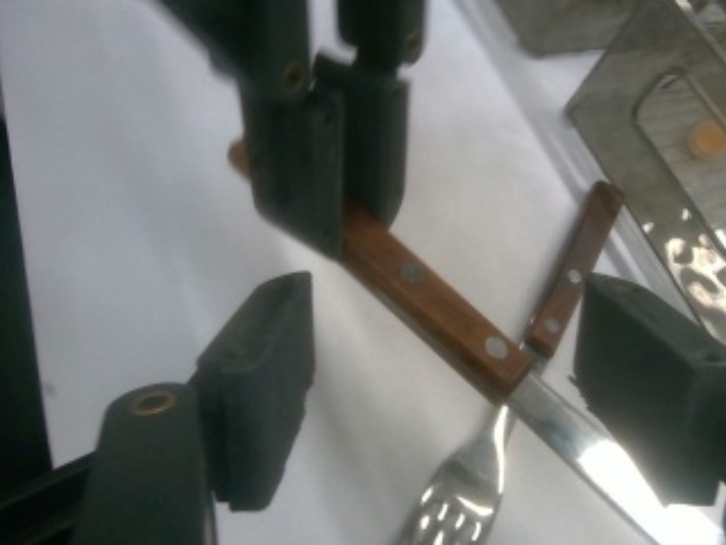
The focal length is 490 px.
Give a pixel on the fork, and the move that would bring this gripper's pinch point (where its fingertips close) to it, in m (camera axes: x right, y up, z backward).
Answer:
[466, 478], offset (0.017, -0.062, -0.052)

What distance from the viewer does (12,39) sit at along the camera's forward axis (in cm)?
20.6

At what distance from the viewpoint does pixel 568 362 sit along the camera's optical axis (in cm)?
19.1

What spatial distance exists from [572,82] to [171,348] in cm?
24.6

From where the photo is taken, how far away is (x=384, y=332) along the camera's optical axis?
0.597 ft

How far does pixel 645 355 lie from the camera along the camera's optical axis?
7.4 cm

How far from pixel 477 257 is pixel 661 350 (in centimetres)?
13.5

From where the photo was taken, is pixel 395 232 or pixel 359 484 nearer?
pixel 359 484

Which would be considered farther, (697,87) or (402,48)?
(697,87)

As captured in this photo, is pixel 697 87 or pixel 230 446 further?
pixel 697 87

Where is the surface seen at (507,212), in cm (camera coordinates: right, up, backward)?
(6.5, 2.7, -21.8)

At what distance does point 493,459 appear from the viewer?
0.17 meters

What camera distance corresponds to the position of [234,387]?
0.07 m

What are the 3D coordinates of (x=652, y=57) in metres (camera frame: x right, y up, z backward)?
(0.123, 0.091, -0.200)

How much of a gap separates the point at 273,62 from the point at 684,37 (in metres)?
0.18

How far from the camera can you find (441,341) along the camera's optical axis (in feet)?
0.37

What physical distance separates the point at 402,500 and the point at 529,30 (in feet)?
0.80

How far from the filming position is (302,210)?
11.0 centimetres
